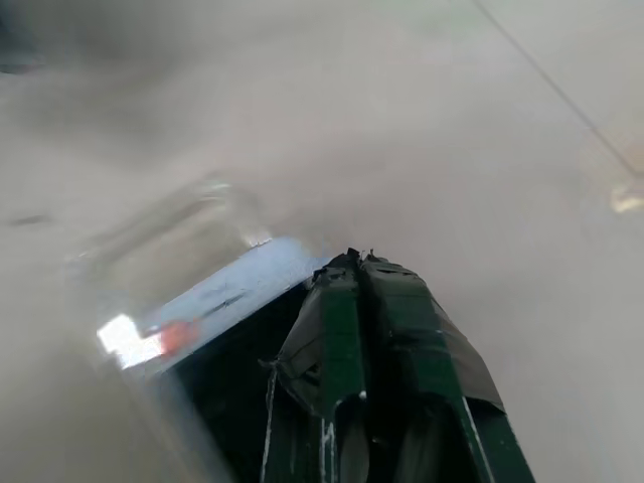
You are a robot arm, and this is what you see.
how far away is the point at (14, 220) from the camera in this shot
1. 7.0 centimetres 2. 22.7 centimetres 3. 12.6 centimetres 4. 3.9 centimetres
3. 12.6 centimetres
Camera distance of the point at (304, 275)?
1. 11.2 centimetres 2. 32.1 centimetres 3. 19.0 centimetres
1. 11.2 centimetres
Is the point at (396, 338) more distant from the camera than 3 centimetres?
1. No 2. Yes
2. Yes
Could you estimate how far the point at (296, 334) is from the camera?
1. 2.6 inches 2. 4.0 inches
1. 2.6 inches
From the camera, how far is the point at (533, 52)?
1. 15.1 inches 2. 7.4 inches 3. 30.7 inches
2. 7.4 inches
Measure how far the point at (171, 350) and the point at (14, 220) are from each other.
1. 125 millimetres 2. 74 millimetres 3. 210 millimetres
2. 74 millimetres
